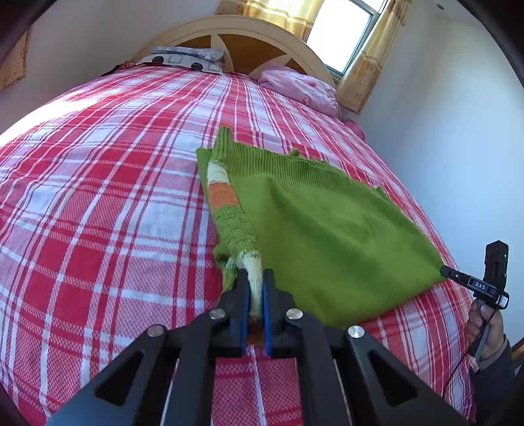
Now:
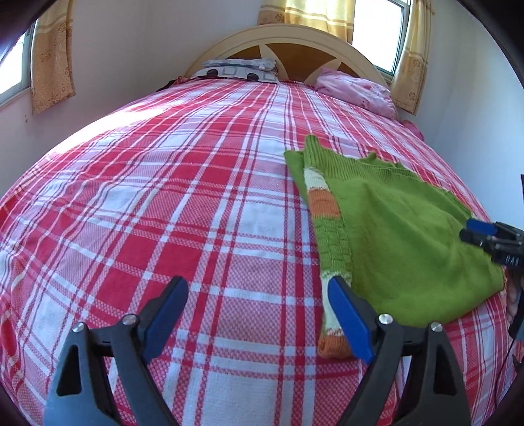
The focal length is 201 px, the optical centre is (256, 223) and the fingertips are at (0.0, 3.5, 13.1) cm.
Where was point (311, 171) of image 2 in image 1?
[215, 165]
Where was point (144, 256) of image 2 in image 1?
[58, 259]
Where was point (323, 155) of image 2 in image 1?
[233, 149]
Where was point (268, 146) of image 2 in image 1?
[184, 143]
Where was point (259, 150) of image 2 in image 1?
[174, 147]
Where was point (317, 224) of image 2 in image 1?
[216, 224]
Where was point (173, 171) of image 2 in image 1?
[90, 170]
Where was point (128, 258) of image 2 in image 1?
[46, 261]
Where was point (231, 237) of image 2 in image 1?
[131, 239]
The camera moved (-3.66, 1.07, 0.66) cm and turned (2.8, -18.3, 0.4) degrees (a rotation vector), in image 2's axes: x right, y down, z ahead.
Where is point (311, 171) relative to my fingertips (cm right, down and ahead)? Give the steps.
In image 1: (215, 165)
Lens distortion: too large to triangulate
Estimated depth ≈ 20.6 cm
Right of the camera ≈ 6.0 cm
Down from the camera ≈ -5.6 cm
From the fingertips = (right, down, depth) - fingertips = (6.0, -5.6, 20.6) - (0.0, 3.5, 13.1) = (6.0, -9.1, 7.5) cm
Is that point where the fingertips would close? no
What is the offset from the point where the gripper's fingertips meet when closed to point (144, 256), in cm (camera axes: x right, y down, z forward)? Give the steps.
In image 1: (58, 259)
Lens distortion: too large to triangulate
Estimated depth ≈ 14.8 cm
Right of the camera ≈ -9.3 cm
Down from the camera ≈ 2.7 cm
From the fingertips = (right, down, depth) - fingertips = (-9.3, 2.7, 14.8) - (0.0, 3.5, 13.1) = (-9.3, -0.8, 1.7) cm
Is that point where the fingertips would close? no
